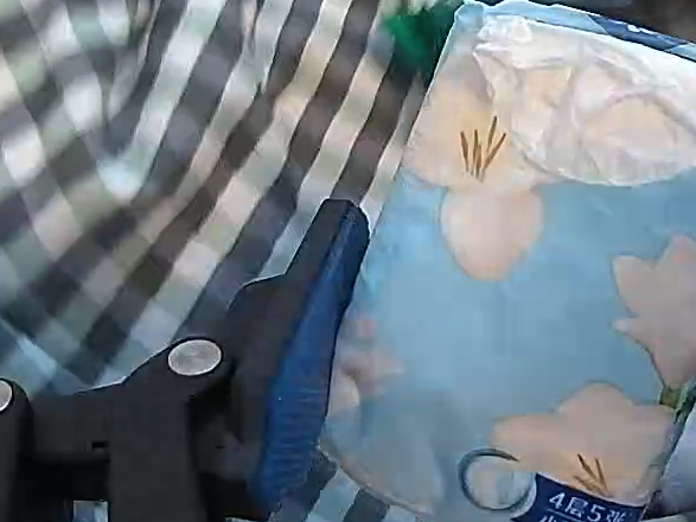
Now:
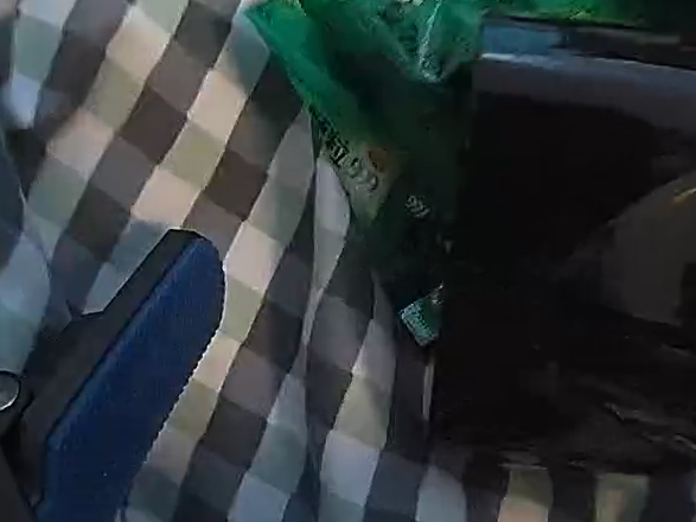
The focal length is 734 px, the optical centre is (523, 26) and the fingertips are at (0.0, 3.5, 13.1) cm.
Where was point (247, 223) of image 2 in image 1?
[390, 143]
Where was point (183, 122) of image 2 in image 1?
[347, 91]
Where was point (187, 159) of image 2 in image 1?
[352, 110]
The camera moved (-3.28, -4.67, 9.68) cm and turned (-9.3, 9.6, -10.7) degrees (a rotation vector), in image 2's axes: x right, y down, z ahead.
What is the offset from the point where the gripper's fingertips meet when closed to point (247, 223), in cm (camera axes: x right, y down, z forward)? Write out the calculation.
Same point in image 1: (390, 143)
Lens distortion: large, but it has little effect on this depth
With the camera's turn undone = (390, 143) rotated by (9.3, -9.6, 10.7) degrees = (251, -13)
Parallax in y = -13 - 223 = -236 px
Pixels from centre = -13 - 26 = -39 px
Depth = (focal length * move down - pixels from centre * move ahead) / parallax = (734 * (-4.67) - (-39) * 9.68) / (-236) = (-3427.78 - (-377.52)) / (-236) = -3050.26 / (-236) = 12.9 cm
Right of the camera ~ -5.3 cm
Down from the camera ~ 3.7 cm
Offset = (right, down, depth) - fingertips = (-5.3, 3.7, 12.9) - (0.0, 3.5, 13.1) = (-5.3, 0.2, -0.2) cm
Between the fingers? no
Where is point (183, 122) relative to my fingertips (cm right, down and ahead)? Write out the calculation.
Same point in image 1: (347, 91)
Lens distortion: large, but it has little effect on this depth
With the camera's turn undone = (347, 91) rotated by (9.3, -9.6, 10.7) degrees = (212, -76)
Parallax in y = -76 - 122 = -198 px
Pixels from centre = -76 - 26 = -102 px
Depth = (focal length * move down - pixels from centre * move ahead) / parallax = (734 * (-4.67) - (-102) * 9.68) / (-198) = (-3427.78 - (-987.36)) / (-198) = -2440.42 / (-198) = 12.3 cm
Right of the camera ~ -6.2 cm
Down from the camera ~ 1.8 cm
Offset = (right, down, depth) - fingertips = (-6.2, 1.8, 12.3) - (0.0, 3.5, 13.1) = (-6.2, -1.7, -0.8) cm
Between the fingers? no
